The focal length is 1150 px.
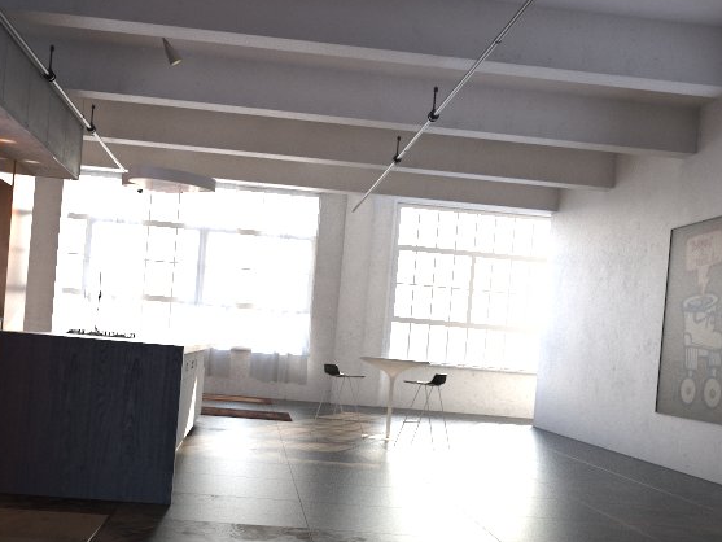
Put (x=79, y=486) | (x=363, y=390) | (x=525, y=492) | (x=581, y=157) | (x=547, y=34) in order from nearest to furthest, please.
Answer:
(x=79, y=486), (x=525, y=492), (x=547, y=34), (x=581, y=157), (x=363, y=390)

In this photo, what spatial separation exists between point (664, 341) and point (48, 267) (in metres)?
9.39

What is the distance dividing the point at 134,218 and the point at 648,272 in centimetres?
1008

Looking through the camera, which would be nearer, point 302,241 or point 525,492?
point 525,492

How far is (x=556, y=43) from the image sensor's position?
9.64m

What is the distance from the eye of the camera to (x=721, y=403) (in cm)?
1130

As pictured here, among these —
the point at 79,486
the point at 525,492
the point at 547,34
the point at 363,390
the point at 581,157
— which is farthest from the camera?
the point at 363,390

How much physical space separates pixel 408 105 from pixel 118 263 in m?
9.44

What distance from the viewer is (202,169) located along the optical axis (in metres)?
18.0

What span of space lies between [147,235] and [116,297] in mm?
1251

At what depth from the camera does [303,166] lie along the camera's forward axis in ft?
59.4

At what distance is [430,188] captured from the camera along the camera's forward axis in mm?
18266

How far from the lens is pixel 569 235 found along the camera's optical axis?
57.7 feet

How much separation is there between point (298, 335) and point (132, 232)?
3454 mm

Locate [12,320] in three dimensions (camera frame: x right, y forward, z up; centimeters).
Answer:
(-383, 1264, -55)

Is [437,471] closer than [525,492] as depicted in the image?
No

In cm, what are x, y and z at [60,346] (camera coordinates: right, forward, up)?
(-179, 684, -45)

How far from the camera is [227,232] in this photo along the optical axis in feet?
67.8

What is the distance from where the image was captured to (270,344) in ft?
67.0

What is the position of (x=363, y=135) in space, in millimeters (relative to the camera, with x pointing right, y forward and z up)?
(31, 15328, 1774)

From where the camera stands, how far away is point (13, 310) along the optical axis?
12.7 m

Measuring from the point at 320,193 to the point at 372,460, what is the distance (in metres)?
10.9

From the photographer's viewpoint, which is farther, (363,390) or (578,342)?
(363,390)
